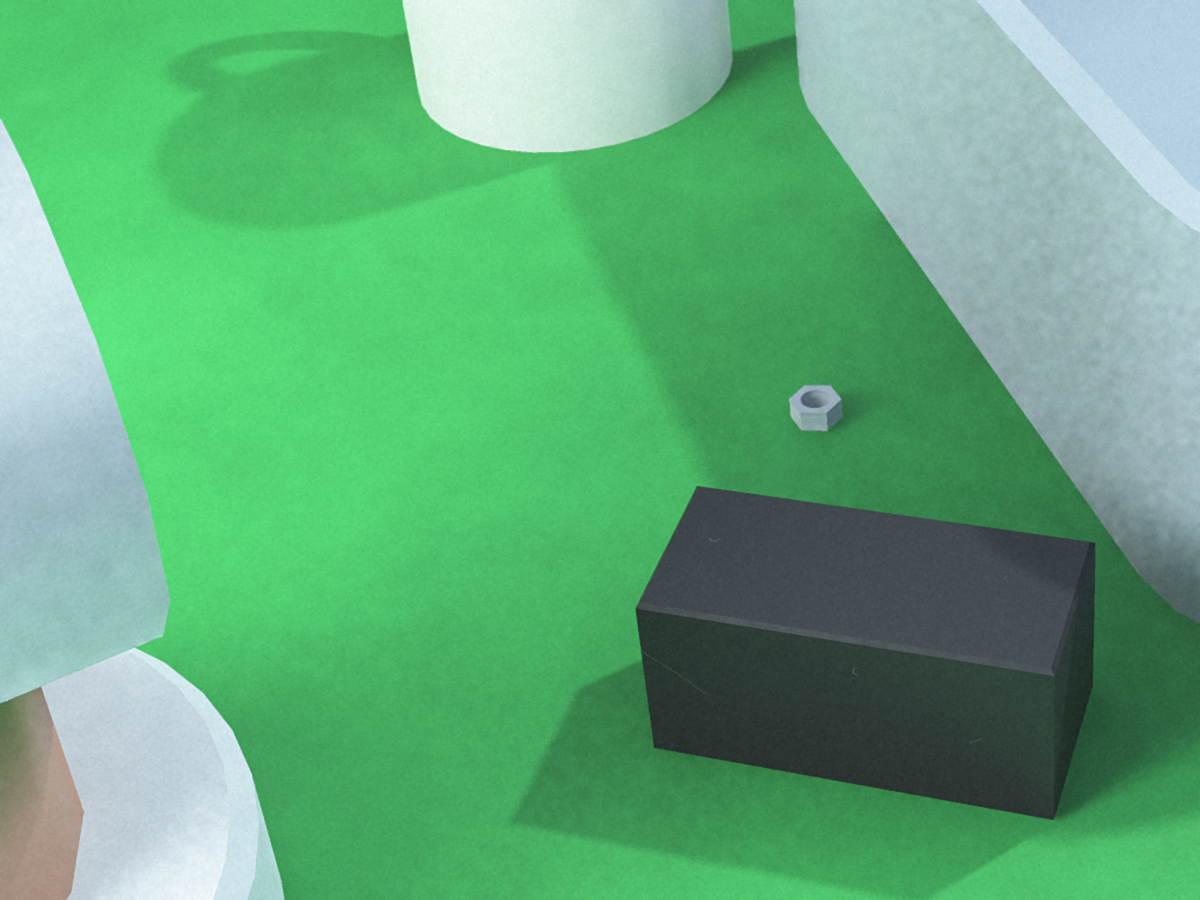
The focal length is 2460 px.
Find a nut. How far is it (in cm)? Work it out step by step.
Pixel: (816, 408)
Edges: (790, 408), (841, 408)
Apparent size = 841 - 790 = 51 px
Physical size ~ 1.1 cm
Depth = focal length * physical size / apparent size = 2460 * 1.1 / 51 = 53.1 cm
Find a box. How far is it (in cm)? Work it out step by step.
Pixel: (871, 648)
Edges: (638, 603), (1092, 684)
Apparent size = sqrt((1092 - 638)**2 + (684 - 603)**2) = 461 px
Physical size ~ 8.4 cm
Depth = focal length * physical size / apparent size = 2460 * 8.4 / 461 = 44.8 cm
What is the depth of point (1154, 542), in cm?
46.7
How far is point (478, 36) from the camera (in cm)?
61.2
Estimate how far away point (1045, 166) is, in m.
0.47
